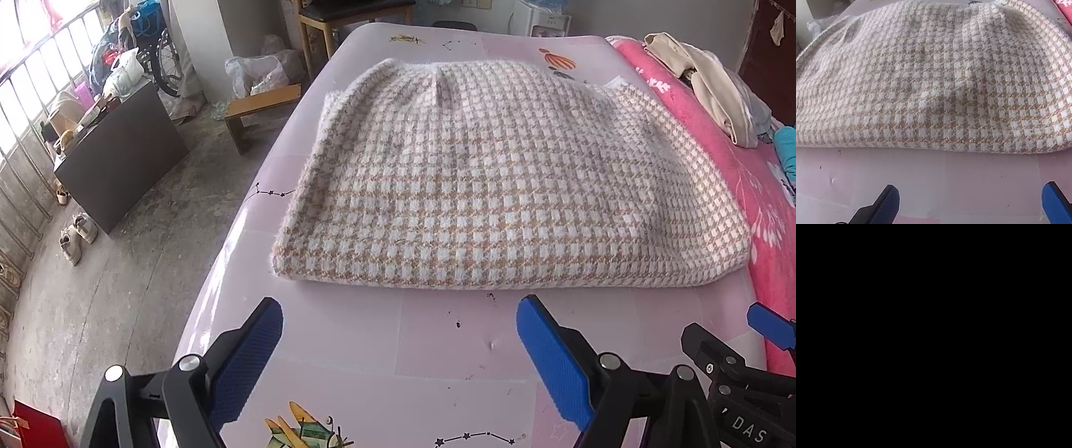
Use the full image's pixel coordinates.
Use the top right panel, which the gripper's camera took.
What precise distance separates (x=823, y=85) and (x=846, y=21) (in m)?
0.216

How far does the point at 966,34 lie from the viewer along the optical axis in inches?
9.67

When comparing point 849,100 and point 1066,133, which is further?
point 849,100

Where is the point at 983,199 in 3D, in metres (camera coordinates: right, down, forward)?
(0.046, 0.084, 0.176)

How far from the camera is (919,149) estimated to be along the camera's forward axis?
0.216 metres

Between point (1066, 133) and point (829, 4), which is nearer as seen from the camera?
point (1066, 133)

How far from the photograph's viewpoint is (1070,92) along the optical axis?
182mm

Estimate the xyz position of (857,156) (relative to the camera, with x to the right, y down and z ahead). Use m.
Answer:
(-0.092, 0.049, 0.222)

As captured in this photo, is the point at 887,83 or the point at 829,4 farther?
the point at 829,4

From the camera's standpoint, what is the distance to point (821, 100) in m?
0.242

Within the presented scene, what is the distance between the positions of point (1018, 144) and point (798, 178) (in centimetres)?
27.7

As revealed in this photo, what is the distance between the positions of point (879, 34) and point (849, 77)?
0.078 meters

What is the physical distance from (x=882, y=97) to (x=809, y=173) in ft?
0.470

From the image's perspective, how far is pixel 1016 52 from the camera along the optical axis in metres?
0.229

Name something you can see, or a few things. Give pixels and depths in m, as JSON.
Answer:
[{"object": "folded beige-and-white checked knit garment", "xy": [938, 84], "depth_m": 0.210}, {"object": "pale pink bed sheet", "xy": [991, 175], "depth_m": 0.188}]

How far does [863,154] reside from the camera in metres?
0.222

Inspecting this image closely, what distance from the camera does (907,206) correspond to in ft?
0.602

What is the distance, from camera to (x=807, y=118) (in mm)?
232
